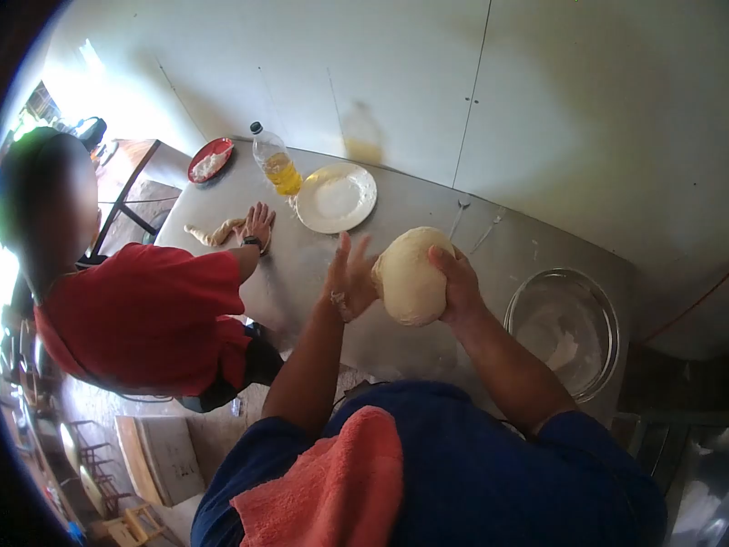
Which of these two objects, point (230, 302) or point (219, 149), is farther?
point (219, 149)

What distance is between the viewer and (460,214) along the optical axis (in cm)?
79.0

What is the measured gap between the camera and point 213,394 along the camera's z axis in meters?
0.623

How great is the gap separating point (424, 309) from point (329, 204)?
57.4 cm

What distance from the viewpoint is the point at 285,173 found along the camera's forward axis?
78.3 cm

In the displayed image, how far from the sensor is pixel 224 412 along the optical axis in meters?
1.493

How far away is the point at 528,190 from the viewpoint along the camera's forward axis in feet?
2.024

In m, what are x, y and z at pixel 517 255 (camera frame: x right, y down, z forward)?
(0.448, -0.053, 0.736)

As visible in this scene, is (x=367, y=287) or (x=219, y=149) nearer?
(x=367, y=287)

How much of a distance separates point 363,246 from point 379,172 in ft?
1.410

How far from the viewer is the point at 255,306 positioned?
2.623ft

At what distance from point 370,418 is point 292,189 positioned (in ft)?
2.563

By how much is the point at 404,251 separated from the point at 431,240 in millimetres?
39

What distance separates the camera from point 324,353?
0.423m

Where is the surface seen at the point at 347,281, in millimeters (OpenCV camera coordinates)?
(-28, 13, 447)

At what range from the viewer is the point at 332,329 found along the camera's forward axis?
0.439 meters

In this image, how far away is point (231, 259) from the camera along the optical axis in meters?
0.531

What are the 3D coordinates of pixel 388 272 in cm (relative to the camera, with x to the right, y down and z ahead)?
(3.4, -0.1, 39.1)

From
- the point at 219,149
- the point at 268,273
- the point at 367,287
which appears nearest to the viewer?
the point at 367,287

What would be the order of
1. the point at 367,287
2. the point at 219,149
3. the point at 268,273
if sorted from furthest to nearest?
the point at 219,149 → the point at 268,273 → the point at 367,287

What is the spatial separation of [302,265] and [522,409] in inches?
27.67

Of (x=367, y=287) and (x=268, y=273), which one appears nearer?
(x=367, y=287)

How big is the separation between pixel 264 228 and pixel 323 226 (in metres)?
0.194
